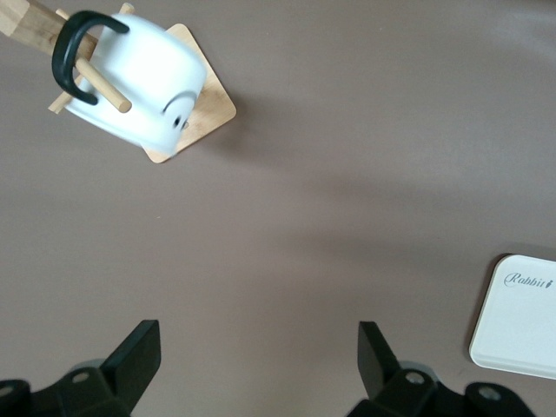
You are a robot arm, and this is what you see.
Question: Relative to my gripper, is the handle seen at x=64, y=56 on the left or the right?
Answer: left

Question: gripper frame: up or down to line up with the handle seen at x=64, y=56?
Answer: up

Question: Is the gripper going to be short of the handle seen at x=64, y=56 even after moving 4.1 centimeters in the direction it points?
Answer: yes

